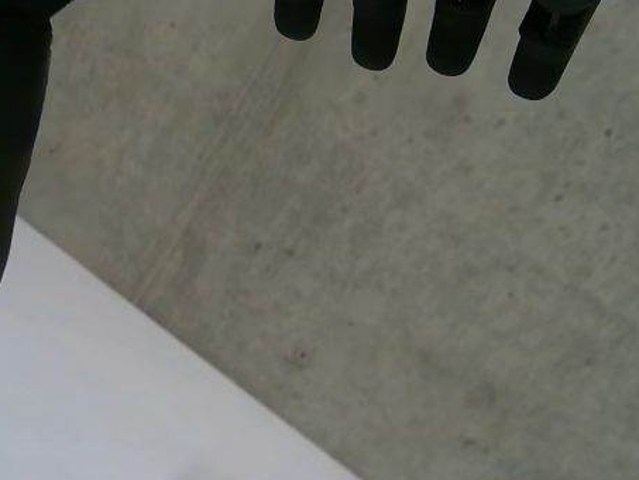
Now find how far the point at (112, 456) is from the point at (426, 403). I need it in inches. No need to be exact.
13 inches

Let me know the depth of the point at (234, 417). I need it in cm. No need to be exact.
57 centimetres

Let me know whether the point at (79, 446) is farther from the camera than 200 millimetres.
yes

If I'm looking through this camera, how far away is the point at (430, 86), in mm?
600 millimetres

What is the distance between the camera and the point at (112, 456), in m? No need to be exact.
0.40 metres

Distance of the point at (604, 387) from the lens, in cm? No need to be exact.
57 centimetres

